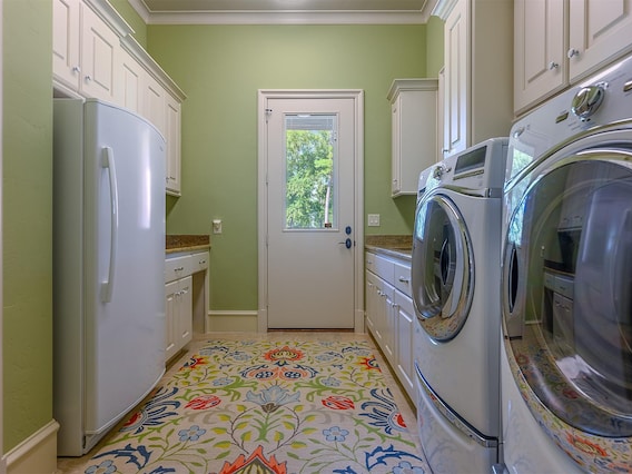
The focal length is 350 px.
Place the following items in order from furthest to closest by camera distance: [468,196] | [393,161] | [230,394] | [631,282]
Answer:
[393,161] → [230,394] → [468,196] → [631,282]

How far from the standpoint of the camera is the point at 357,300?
3.40 metres

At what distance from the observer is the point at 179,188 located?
11.0ft

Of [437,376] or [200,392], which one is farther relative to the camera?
[200,392]

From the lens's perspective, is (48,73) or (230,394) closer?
(48,73)

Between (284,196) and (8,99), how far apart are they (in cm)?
235

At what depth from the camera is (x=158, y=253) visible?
1.95 metres

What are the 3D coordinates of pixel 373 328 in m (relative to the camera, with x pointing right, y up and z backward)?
(0.49, -0.79, -2.97)

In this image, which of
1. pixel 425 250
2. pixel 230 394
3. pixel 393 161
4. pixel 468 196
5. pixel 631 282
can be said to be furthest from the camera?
pixel 393 161

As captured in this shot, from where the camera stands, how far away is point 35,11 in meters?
1.32

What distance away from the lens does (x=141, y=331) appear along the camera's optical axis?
1.76 meters

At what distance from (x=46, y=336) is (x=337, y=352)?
78.3 inches

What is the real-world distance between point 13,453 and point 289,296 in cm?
236

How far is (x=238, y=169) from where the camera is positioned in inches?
135

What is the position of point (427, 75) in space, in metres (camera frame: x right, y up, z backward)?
(1.08, 1.56, -3.34)

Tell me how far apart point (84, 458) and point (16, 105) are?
4.80ft

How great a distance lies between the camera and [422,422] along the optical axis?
1410 mm

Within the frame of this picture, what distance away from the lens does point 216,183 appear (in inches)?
135

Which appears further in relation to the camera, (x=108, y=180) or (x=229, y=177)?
(x=229, y=177)

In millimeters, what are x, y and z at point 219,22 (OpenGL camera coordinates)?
(-931, 2073, -3349)

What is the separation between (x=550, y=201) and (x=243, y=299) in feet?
9.95

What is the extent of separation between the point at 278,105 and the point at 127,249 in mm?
2306

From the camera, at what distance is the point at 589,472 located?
0.61 metres
